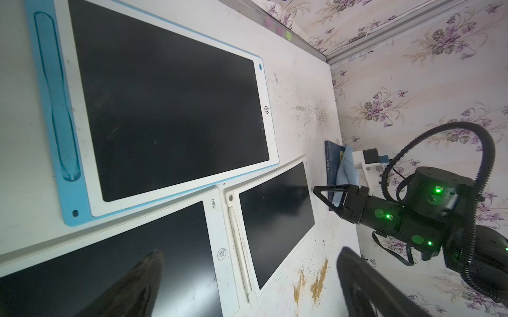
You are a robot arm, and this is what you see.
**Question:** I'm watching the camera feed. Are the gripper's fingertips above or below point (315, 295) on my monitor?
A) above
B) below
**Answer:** A) above

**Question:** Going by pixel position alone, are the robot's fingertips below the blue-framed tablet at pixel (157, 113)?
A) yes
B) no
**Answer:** A) yes

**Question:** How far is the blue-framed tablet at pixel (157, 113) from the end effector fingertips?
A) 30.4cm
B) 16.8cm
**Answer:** B) 16.8cm

